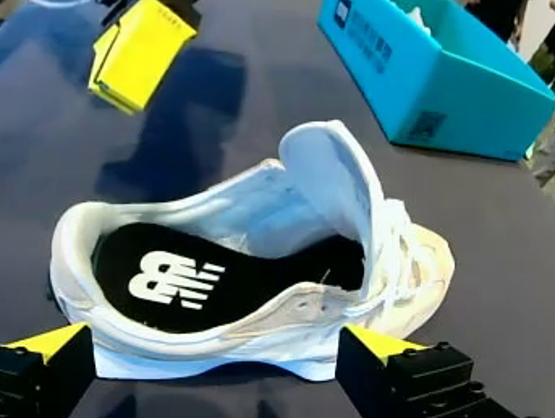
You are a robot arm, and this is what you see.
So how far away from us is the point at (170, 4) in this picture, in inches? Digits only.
4.4

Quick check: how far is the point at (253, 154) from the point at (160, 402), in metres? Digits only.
0.245

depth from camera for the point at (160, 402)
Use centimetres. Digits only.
19.1

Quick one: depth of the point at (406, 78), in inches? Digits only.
14.5

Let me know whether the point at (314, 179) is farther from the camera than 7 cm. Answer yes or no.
yes

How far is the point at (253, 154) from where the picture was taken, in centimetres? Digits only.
34.5

